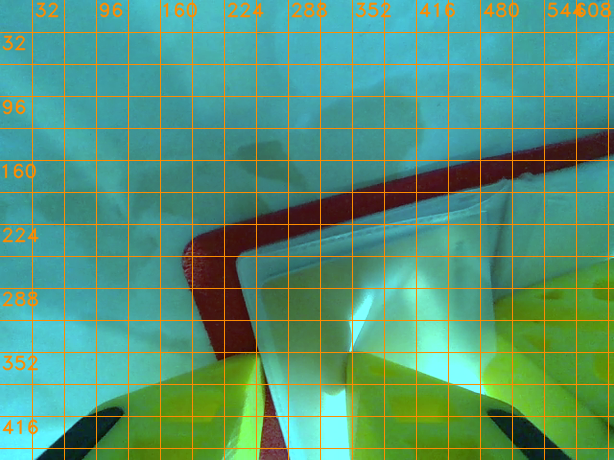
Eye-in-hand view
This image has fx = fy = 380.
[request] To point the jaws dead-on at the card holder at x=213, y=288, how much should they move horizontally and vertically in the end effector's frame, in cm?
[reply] left by 1.9 cm and up by 2.6 cm
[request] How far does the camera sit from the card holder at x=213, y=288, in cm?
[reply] 8.0 cm
